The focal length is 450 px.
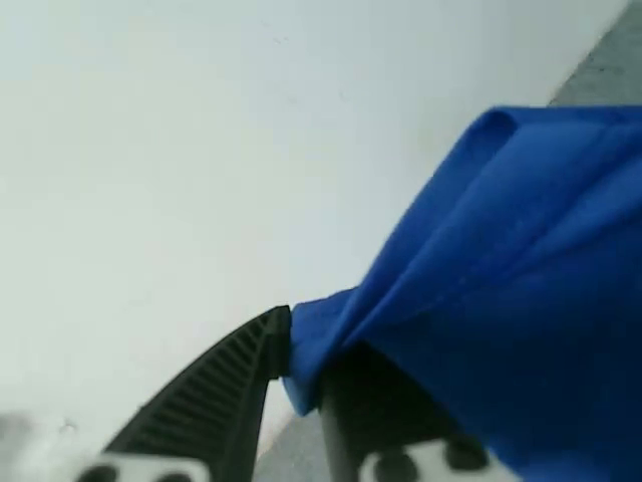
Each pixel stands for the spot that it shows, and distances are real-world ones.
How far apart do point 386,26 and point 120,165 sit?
19.6 centimetres

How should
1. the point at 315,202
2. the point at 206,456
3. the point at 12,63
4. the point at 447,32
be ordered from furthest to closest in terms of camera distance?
the point at 315,202 → the point at 447,32 → the point at 12,63 → the point at 206,456

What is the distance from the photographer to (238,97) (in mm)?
296

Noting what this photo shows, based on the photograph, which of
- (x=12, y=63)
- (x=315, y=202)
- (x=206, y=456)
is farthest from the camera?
(x=315, y=202)

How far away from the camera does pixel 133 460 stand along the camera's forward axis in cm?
7.4

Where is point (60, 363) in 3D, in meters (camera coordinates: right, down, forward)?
(-0.208, 0.098, 0.366)

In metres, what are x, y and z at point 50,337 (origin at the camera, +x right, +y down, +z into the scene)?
(-0.208, 0.075, 0.352)

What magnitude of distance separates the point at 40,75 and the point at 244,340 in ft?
0.79

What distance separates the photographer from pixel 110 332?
36.2 centimetres

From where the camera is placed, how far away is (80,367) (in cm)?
37.3

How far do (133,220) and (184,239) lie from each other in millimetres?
37

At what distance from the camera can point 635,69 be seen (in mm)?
296

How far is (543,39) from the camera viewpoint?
31.6cm

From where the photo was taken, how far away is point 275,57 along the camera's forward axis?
11.37 inches

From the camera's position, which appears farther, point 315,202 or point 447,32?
point 315,202

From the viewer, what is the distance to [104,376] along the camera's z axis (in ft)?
1.26

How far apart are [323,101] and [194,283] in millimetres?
170

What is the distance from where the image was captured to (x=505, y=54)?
316 mm

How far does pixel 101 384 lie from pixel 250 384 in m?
0.34

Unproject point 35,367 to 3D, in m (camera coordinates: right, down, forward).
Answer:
(-0.227, 0.100, 0.363)

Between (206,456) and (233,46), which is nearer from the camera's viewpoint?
(206,456)

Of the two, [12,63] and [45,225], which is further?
[45,225]

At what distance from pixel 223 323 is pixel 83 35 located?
0.23m
